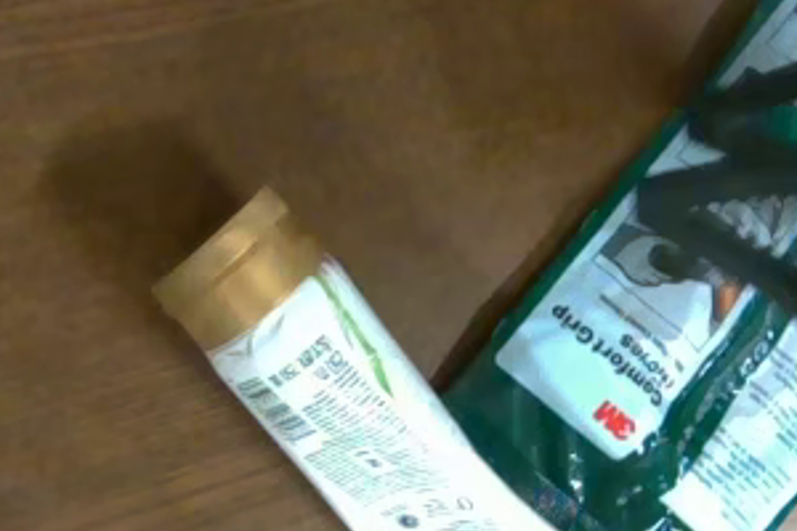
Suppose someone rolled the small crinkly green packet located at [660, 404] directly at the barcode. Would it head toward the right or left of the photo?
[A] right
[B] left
B
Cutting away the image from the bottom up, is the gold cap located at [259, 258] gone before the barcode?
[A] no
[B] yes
A
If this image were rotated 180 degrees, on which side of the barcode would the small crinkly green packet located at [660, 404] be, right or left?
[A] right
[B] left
B
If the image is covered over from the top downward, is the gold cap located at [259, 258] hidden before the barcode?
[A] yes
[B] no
A
